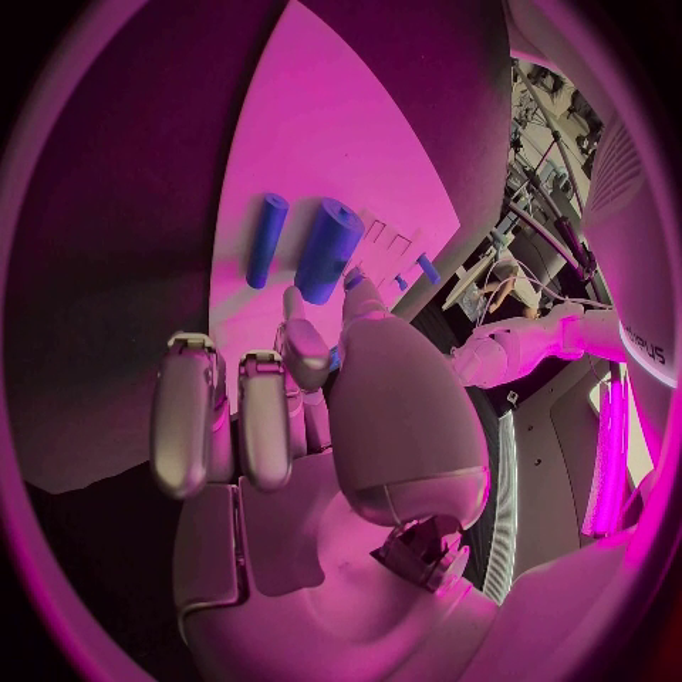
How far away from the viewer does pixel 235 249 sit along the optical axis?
104mm

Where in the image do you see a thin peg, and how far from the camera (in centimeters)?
(267, 239), 9.8 centimeters

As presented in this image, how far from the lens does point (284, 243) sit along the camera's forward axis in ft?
0.41

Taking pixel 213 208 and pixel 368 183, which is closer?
pixel 213 208

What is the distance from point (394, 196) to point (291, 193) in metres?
0.10

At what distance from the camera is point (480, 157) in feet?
0.55

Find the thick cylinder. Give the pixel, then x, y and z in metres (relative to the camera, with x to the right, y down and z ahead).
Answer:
(330,249), at (-0.004, -0.045, 0.114)

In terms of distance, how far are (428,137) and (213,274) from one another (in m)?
0.19

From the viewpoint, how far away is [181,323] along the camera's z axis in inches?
4.52

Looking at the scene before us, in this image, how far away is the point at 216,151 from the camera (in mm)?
62

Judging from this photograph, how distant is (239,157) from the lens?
0.07m

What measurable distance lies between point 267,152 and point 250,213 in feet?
0.10

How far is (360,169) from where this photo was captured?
112 millimetres

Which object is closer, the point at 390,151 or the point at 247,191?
the point at 247,191

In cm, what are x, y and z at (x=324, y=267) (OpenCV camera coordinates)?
(-0.8, -3.8, 12.2)

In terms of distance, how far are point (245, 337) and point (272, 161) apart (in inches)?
5.22

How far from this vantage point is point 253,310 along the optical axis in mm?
156

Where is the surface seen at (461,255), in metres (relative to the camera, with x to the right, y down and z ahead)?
(0.371, -0.203, 0.477)

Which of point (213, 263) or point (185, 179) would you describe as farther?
point (213, 263)
